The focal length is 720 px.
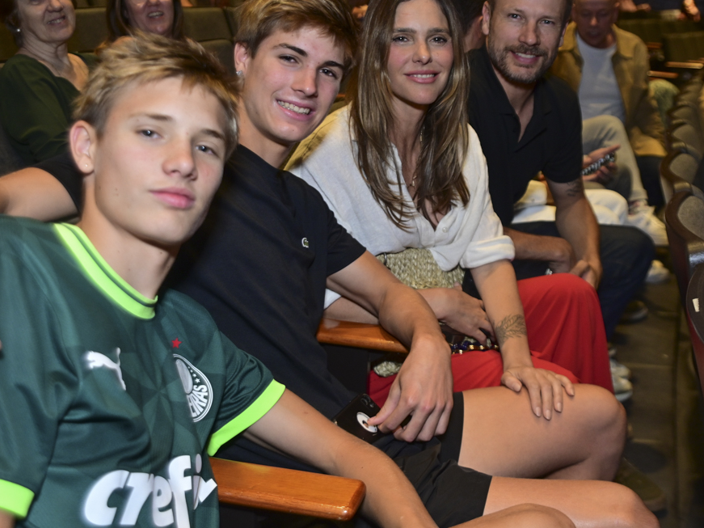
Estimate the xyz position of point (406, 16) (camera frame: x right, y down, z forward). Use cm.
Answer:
(13, -58, 169)

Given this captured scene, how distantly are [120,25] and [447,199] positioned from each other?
1.43 meters

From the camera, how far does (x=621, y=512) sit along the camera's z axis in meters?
1.21

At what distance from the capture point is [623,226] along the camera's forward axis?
2.58 metres

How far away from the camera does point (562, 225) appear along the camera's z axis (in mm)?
2313

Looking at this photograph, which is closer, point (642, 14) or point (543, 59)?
point (543, 59)

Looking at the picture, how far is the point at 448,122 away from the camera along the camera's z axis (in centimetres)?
178

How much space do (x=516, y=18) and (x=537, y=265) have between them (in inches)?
29.4

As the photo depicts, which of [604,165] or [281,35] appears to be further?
[604,165]

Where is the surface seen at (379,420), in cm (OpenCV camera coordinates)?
(5, 29, 134)

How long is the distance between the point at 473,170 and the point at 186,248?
872 mm

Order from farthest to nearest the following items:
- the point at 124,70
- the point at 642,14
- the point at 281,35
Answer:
the point at 642,14 > the point at 281,35 > the point at 124,70

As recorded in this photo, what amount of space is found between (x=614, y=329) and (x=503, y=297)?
124 centimetres

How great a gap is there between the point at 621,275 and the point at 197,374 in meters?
1.84

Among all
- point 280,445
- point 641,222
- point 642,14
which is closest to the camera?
point 280,445

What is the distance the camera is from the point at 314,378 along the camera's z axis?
131 centimetres

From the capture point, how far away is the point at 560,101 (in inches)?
88.6

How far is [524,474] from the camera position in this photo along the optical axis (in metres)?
1.42

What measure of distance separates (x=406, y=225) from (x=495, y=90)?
0.67m

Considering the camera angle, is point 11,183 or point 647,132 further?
point 647,132

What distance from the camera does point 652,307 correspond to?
316cm

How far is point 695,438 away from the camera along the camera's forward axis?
2.23 m

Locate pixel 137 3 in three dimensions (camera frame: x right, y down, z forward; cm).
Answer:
(-73, -88, 249)
